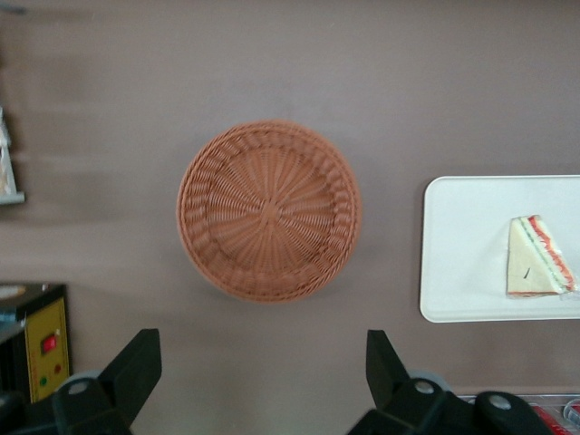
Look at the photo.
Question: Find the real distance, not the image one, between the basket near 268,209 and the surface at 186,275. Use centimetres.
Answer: 19.1 cm.

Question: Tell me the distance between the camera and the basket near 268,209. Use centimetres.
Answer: 59.9 cm.

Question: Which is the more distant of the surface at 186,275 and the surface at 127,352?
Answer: The surface at 186,275.

